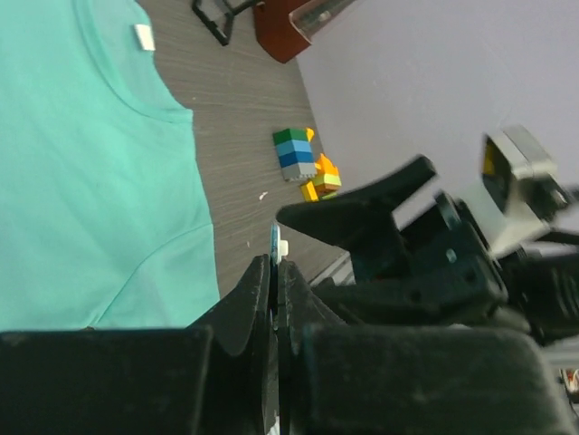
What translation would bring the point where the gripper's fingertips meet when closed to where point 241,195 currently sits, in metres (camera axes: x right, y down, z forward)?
(-0.057, -0.048, 0.372)

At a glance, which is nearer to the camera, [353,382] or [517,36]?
[353,382]

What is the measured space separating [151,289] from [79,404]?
340 millimetres

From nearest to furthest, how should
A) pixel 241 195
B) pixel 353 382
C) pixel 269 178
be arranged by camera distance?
pixel 353 382
pixel 241 195
pixel 269 178

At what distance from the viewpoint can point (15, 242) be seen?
26.5 centimetres

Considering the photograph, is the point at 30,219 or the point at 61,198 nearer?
the point at 30,219

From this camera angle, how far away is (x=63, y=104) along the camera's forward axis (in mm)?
322

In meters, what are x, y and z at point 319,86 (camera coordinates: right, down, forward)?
(0.063, -0.273, 0.819)

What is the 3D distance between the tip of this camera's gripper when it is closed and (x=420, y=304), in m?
0.118

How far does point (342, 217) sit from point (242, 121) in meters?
0.314

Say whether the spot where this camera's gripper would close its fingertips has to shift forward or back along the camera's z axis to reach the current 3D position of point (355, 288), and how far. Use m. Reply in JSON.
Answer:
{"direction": "forward", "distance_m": 0.094}

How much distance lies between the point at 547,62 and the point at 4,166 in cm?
77.3

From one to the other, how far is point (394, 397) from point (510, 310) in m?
0.285

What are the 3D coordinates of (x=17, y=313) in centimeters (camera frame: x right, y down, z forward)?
(-18.3, 6.4, 25.5)

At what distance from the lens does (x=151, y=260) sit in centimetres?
36.1

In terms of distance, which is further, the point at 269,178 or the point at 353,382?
the point at 269,178

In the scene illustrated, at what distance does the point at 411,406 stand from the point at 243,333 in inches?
1.98

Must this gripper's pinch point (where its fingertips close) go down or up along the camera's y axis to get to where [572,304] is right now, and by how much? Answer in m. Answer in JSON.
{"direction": "down", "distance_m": 0.038}

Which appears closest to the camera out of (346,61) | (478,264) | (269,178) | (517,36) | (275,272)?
(275,272)

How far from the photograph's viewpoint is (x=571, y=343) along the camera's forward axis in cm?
71.7

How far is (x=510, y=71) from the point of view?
67.9cm

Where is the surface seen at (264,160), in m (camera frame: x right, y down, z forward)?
(-0.038, -0.086, 0.595)

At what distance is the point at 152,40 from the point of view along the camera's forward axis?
17.33 inches

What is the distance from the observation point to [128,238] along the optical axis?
34.5 cm

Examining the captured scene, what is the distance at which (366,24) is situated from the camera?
0.760m

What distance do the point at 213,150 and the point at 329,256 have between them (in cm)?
32.3

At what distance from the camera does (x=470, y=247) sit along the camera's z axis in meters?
0.244
